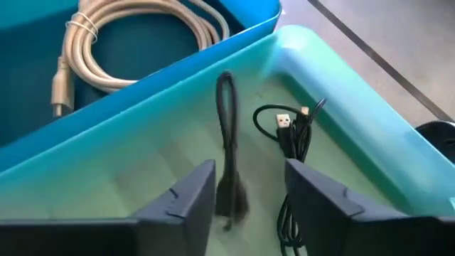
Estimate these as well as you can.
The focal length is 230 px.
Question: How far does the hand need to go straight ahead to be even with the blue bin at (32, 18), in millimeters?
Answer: about 163 mm

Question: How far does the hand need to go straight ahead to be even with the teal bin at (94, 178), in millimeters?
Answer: about 61 mm

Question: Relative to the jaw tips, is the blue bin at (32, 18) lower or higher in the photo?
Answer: higher

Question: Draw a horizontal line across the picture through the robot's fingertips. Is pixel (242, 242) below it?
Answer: yes

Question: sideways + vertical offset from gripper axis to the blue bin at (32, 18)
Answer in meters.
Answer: 0.217 m left, 0.078 m up

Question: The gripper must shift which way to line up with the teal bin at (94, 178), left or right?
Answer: left

